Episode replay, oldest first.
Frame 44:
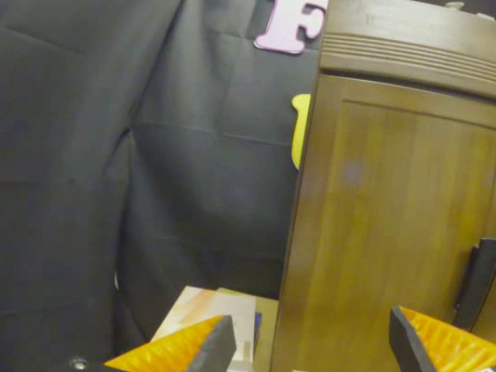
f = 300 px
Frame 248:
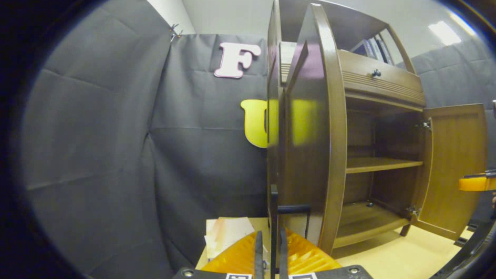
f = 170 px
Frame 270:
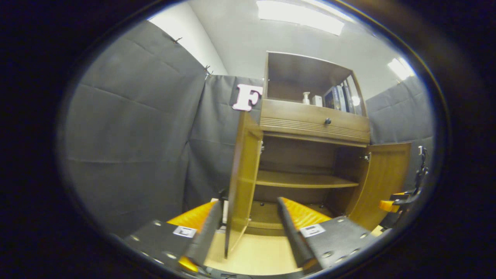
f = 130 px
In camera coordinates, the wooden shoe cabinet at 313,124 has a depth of 18 inches.
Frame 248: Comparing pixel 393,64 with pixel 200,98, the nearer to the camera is pixel 393,64.
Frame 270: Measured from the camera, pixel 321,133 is 18 inches away.
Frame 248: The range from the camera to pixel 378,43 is 20 inches.
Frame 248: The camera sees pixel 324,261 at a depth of 3 inches.
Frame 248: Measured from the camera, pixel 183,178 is 33 inches away.
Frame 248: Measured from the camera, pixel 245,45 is 40 inches away.
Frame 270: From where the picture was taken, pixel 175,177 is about 32 inches away.
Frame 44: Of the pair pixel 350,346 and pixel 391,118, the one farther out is pixel 350,346.
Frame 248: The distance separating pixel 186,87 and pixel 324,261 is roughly 40 inches.
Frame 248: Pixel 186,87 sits 36 inches from the camera.
